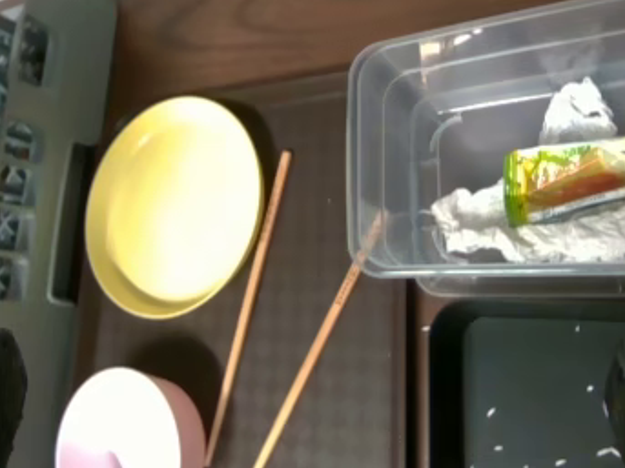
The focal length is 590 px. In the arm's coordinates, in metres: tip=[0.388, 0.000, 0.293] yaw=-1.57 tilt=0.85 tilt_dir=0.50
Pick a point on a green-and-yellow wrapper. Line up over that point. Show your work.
Green-and-yellow wrapper: pixel (562, 177)
Going straight down, the gripper lands at: (554, 358)
Gap right in the image ~ 0.018 m
Gap up in the image ~ 0.100 m
Image right, in the arm's axes = (cos(yaw), sin(yaw)) = (cos(-1.57), sin(-1.57)) = (0.001, -1.000)
Image up, in the arm's axes = (-sin(yaw), cos(yaw)) = (1.000, 0.001)
Move = gap right * image right + gap up * image up = 0.018 * (0.001, -1.000) + 0.100 * (1.000, 0.001) = (0.100, -0.018) m
Target = tip + move = (0.388, 0.000) + (0.100, -0.018) = (0.488, -0.018) m
Length of the move = sqrt(0.100**2 + (-0.018)**2) = 0.102 m
Lined up before the move (within 0.02 m)? 0.102 >= 0.02, so no
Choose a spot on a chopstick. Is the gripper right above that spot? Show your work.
Chopstick: pixel (286, 153)
Going straight down, the gripper lands at: (554, 358)
Gap right in the image ~ -0.183 m
Gap up in the image ~ 0.152 m
Image right, in the arm's axes = (cos(yaw), sin(yaw)) = (cos(-1.57), sin(-1.57)) = (0.001, -1.000)
Image up, in the arm's axes = (-sin(yaw), cos(yaw)) = (1.000, 0.001)
Move = gap right * image right + gap up * image up = -0.183 * (0.001, -1.000) + 0.152 * (1.000, 0.001) = (0.152, 0.183) m
Target = tip + move = (0.388, 0.000) + (0.152, 0.183) = (0.540, 0.183) m
Length of the move = sqrt(0.152**2 + 0.183**2) = 0.238 m
Lined up (within 0.02 m)? 0.238 >= 0.02, so no
